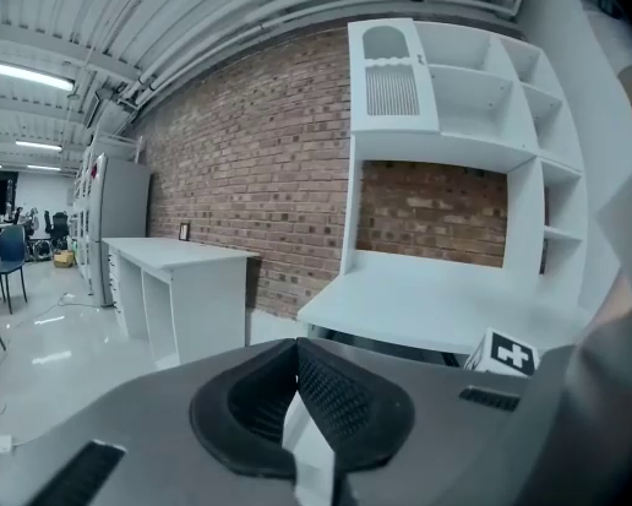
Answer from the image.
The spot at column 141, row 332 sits 1044 mm from the camera.
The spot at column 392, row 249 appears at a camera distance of 880 mm.
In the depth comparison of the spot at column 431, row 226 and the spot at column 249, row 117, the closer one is the spot at column 431, row 226.
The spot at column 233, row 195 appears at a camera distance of 1176 mm.
